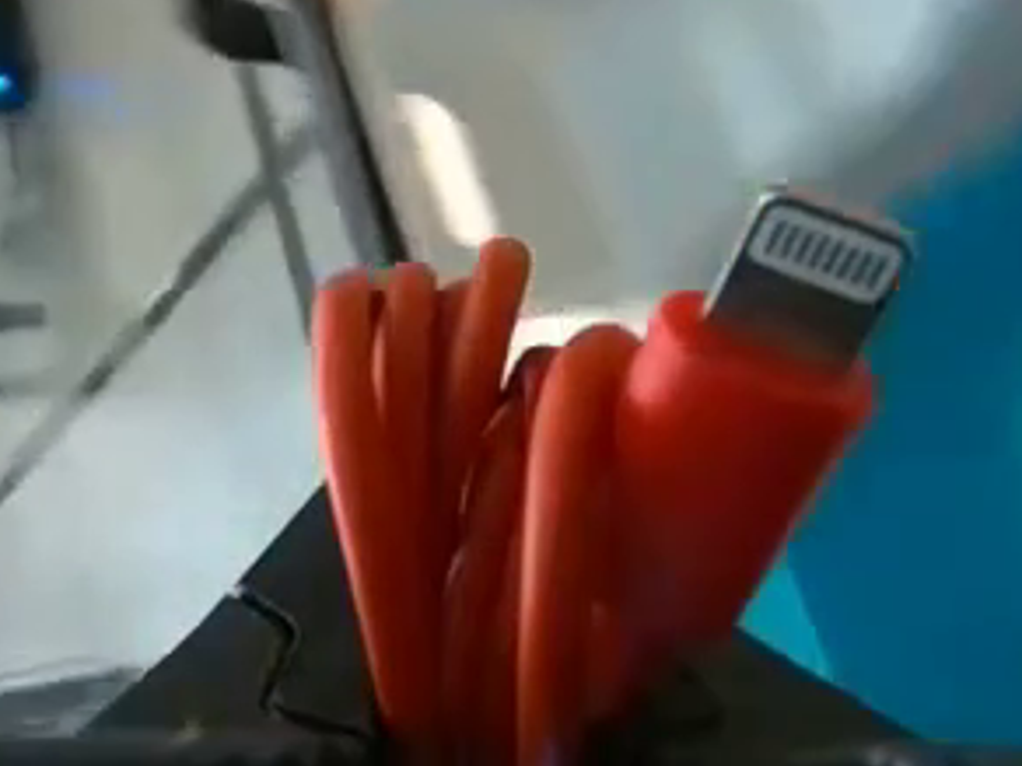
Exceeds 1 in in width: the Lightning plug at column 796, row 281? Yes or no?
No.
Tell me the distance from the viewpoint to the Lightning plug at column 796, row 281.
2.9 in.
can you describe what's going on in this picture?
a coiled red-orange charging cable is seen close up, with its silver connector pointing up at the right and dark gripper parts below it. the background is a blurry pale area with some thin dark bars on the left, and there's a big blue surface on the right.
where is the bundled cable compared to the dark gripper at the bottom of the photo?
the cable is held in the gripper, with its loops and connector sticking up out of it.
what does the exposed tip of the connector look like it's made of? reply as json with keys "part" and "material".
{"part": "connector tip", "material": "metal"}
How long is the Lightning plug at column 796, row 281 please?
1.1 in.
